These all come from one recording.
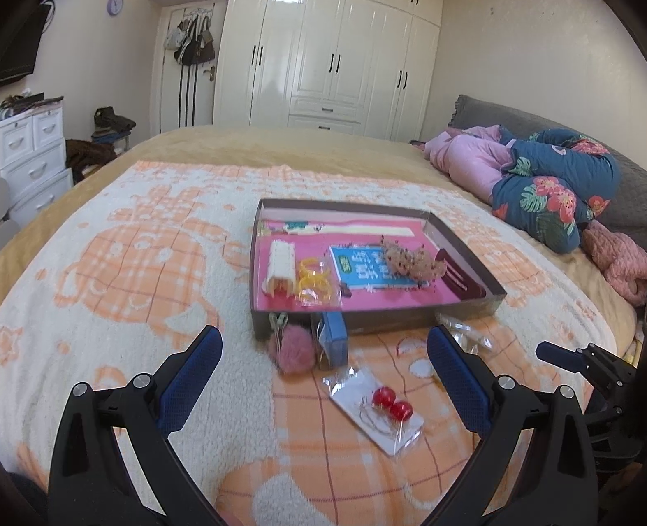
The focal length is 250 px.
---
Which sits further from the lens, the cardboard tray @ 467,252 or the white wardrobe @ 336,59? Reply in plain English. I'd go with the white wardrobe.
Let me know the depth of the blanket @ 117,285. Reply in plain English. It's roughly 0.215 m from the lens.
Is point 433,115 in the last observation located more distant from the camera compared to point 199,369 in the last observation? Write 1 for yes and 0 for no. 1
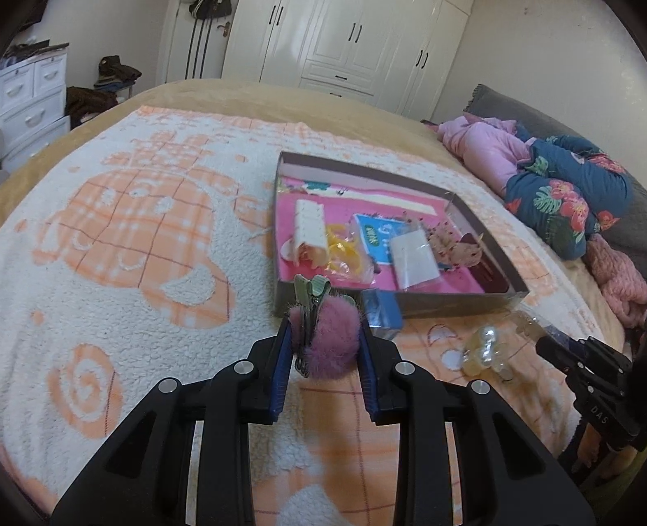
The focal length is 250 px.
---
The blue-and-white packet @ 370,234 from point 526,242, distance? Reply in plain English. Somewhere around 0.448 m.
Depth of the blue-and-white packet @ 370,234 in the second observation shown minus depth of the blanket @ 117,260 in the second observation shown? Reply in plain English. 0.121 m farther.
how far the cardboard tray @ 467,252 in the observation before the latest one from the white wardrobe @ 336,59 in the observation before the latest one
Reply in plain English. That's roughly 2.647 m.
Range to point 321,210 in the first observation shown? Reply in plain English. Around 0.393 m.
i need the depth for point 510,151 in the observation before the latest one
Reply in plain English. Approximately 0.655 m.
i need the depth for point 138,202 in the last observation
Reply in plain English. The depth is 0.214 m.
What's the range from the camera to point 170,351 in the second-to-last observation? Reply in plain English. The camera is 0.175 m from point 170,351 in the second-to-last observation.
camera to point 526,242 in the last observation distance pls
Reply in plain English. 0.448 m from the camera.
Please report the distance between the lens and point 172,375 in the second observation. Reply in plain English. Roughly 0.120 m from the viewpoint.
